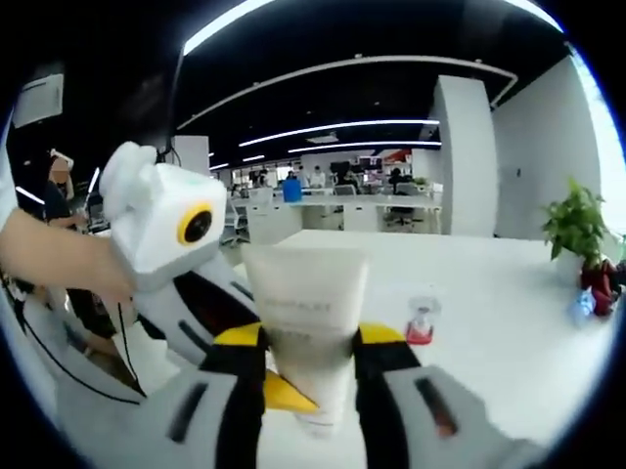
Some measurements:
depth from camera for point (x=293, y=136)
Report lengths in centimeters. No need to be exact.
Roughly 517 centimeters
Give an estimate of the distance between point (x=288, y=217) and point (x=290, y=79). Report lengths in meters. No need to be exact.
Roughly 2.24 meters
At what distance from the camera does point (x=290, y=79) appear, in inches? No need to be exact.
Roughly 101 inches
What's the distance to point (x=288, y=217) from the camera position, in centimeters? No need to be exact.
Roughly 289 centimeters
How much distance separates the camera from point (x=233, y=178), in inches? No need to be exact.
Roughly 212 inches
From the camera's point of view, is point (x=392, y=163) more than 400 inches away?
No
